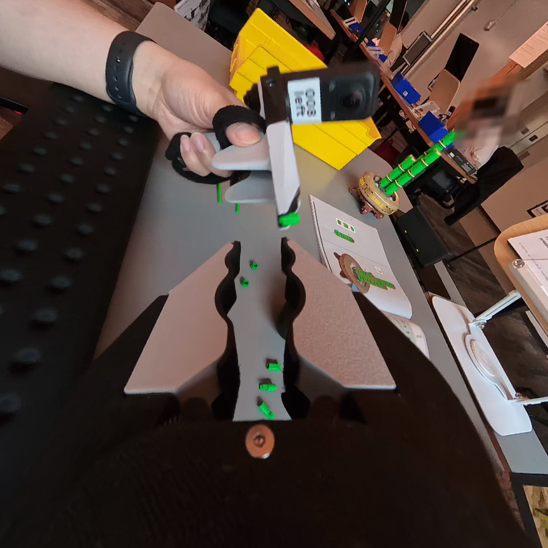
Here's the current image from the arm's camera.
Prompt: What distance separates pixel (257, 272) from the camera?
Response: roughly 27.7 cm

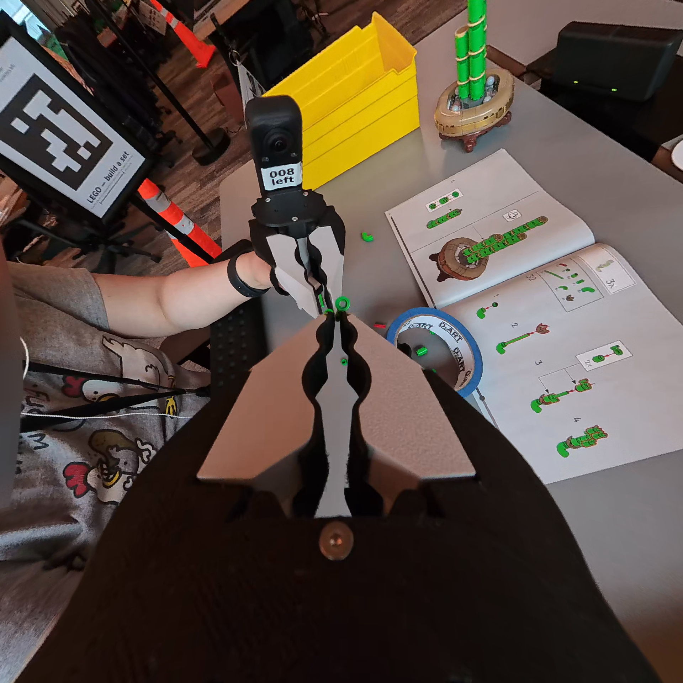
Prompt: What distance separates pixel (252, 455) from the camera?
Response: roughly 6.9 cm

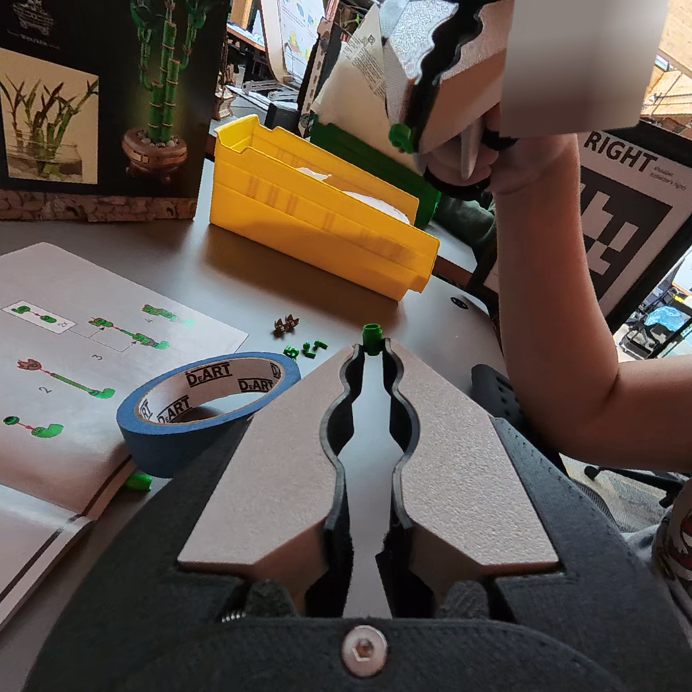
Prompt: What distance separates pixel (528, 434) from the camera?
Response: roughly 37.0 cm

